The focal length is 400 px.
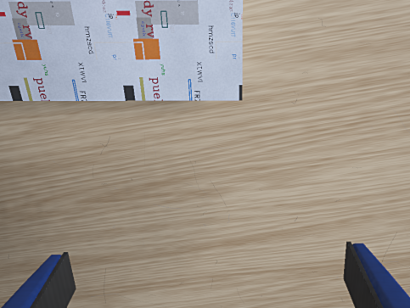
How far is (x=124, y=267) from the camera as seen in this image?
30.0cm

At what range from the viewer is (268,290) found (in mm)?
302

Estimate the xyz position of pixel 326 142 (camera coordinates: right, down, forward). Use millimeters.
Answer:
(74, -7, 238)

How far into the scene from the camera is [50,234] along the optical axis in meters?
0.289

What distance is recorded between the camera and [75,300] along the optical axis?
321 mm

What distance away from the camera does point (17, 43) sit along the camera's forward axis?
188 millimetres

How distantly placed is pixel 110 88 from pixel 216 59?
5.4 centimetres

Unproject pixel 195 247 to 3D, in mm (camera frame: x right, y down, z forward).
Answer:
(-6, 66, 286)

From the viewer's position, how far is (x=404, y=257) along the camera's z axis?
10.91 inches

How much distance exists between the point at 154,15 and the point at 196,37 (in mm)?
20

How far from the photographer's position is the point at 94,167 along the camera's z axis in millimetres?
259

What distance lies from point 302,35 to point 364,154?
84 millimetres

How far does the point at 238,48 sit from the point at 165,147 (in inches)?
3.55

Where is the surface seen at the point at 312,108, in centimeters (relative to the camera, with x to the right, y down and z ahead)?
(6.2, -2.7, 22.8)

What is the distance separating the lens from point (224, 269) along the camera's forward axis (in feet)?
0.966

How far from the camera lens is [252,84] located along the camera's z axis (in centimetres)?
22.4
